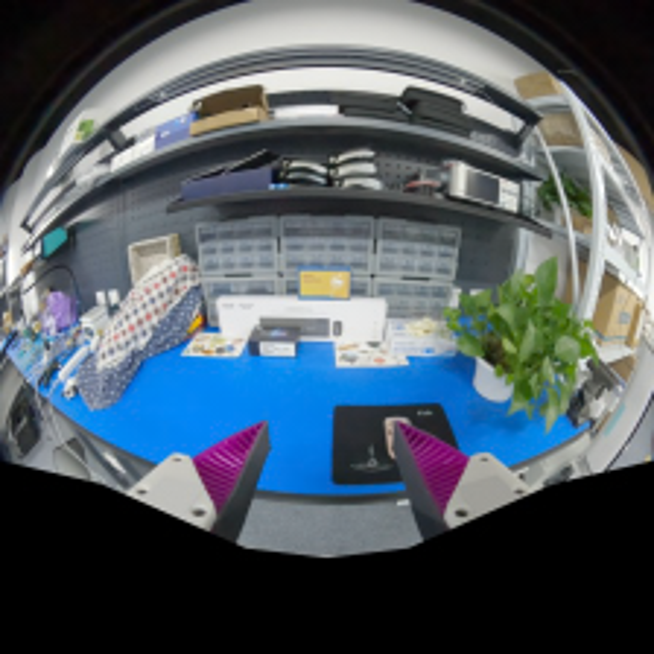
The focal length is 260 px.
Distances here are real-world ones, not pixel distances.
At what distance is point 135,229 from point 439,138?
126.3cm

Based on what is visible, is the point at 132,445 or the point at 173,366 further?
the point at 173,366

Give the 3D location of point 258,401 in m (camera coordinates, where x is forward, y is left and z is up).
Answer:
(0.571, 0.163, -0.178)

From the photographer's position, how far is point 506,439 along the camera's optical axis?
1.391 feet

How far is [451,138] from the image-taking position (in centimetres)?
52.1

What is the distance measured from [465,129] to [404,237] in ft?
1.52

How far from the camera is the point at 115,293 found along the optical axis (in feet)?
3.30

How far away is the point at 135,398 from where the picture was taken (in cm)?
53.0

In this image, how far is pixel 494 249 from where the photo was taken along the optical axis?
870mm

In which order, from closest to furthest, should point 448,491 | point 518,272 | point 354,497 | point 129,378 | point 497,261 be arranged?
point 448,491 < point 354,497 < point 518,272 < point 129,378 < point 497,261

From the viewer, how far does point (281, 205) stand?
2.745ft

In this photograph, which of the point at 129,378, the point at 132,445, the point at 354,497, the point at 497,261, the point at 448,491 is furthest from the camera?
the point at 497,261

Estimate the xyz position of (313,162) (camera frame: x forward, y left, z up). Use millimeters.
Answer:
(602, 38, 454)

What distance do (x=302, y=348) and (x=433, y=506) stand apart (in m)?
0.73

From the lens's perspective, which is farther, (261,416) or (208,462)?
(261,416)

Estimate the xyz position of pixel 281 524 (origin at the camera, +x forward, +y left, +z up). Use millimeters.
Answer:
(927, 219, -946)

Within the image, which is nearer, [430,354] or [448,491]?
[448,491]

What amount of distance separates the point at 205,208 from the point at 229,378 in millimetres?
663

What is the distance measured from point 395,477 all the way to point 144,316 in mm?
824

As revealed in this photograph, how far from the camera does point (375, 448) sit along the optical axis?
0.45m

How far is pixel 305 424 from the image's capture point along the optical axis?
0.51 meters

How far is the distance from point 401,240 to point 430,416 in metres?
0.51

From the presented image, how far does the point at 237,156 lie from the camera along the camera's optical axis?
74.5cm
